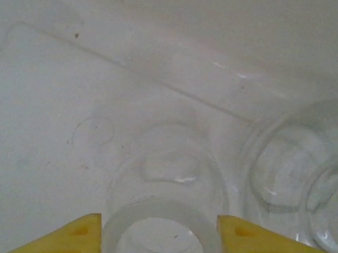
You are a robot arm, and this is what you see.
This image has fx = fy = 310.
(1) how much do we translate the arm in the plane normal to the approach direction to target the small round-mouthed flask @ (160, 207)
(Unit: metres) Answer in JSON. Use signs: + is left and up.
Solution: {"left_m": 0.001, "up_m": 0.021}
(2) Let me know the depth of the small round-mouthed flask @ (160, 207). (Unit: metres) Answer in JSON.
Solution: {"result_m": 0.074}
